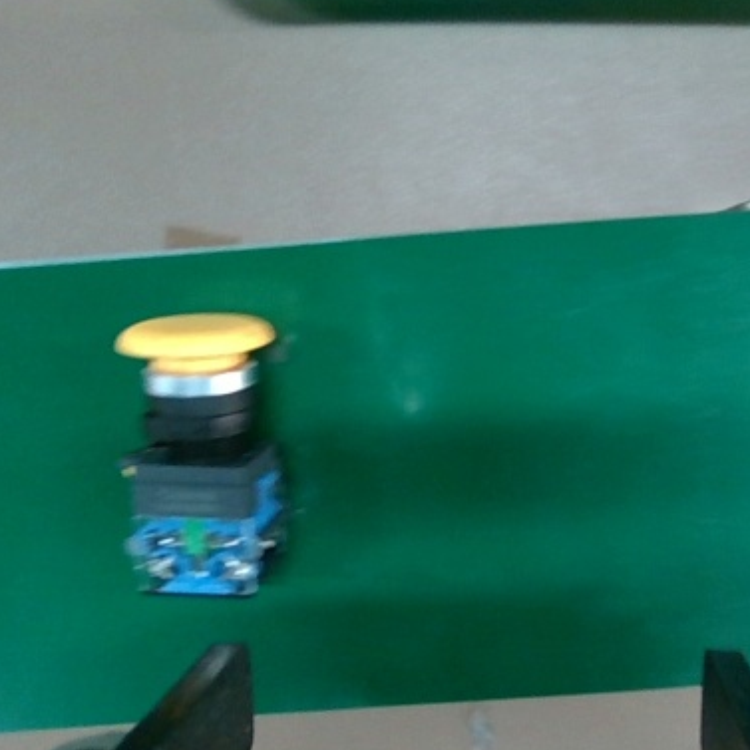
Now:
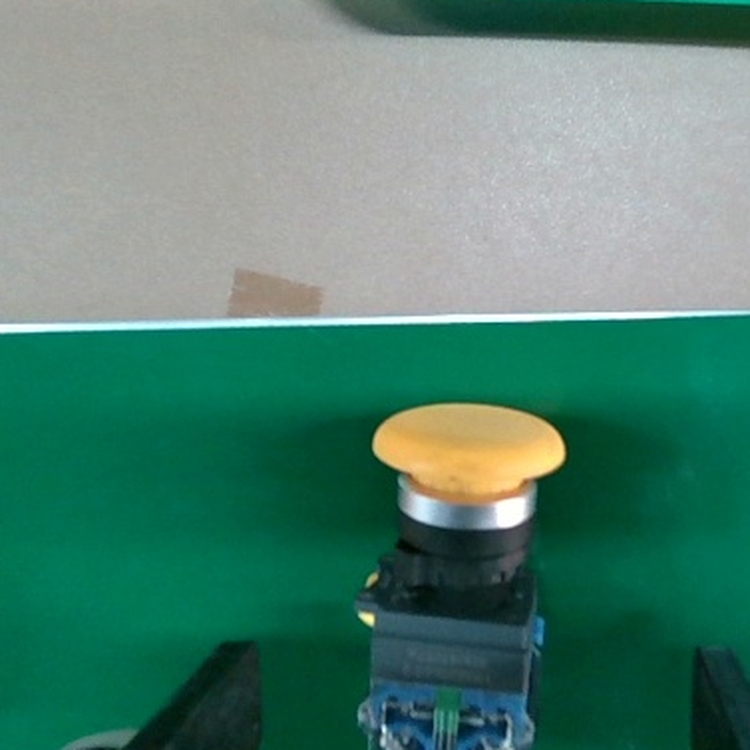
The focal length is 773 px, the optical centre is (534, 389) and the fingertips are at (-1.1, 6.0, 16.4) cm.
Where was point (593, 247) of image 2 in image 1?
[459, 192]
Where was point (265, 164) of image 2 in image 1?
[184, 136]
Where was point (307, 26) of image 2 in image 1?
[212, 21]
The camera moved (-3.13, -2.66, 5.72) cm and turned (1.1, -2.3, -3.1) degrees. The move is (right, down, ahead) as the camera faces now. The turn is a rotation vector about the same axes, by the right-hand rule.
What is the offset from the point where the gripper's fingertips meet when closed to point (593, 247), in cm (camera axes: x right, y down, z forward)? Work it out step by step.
Match in image 1: (459, 192)
Lens distortion: small
With the camera's turn undone = (459, 192) rotated by (-1.1, 2.3, 3.1) degrees = (501, 205)
Parallax in x = 501 - 593 = -92 px
Pixels from centre = 501 - 534 = -33 px
Depth = (focal length * move right - pixels from centre * move ahead) / parallax = (773 * (-3.13) - (-33) * 5.72) / (-92) = (-2419.49 - (-188.76)) / (-92) = -2230.73 / (-92) = 24.2 cm
Right of the camera = (x - centre x) * depth / focal length = (593 - 534) * 24.2 / 773 = 1.8 cm
Down from the camera = (y - centre y) * depth / focal length = (247 - 389) * 24.2 / 773 = -4.4 cm
Offset = (right, down, depth) - fingertips = (1.8, -4.4, 24.2) - (-1.1, 6.0, 16.4) = (2.9, -10.4, 7.8) cm
Between the fingers? no
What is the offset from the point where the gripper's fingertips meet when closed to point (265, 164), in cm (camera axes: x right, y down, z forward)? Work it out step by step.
Match in image 1: (184, 136)
Lens distortion: small
With the camera's turn undone = (184, 136) rotated by (-1.1, 2.3, 3.1) degrees = (236, 139)
Parallax in x = 236 - 265 = -29 px
Pixels from centre = 236 - 534 = -298 px
Depth = (focal length * move right - pixels from centre * move ahead) / parallax = (773 * (-3.13) - (-298) * 5.72) / (-29) = (-2419.49 - (-1704.56)) / (-29) = -714.93 / (-29) = 24.7 cm
Right of the camera = (x - centre x) * depth / focal length = (265 - 534) * 24.7 / 773 = -8.6 cm
Down from the camera = (y - centre y) * depth / focal length = (164 - 389) * 24.7 / 773 = -7.2 cm
Offset = (right, down, depth) - fingertips = (-8.6, -7.2, 24.7) - (-1.1, 6.0, 16.4) = (-7.5, -13.2, 8.3) cm
Between the fingers? no
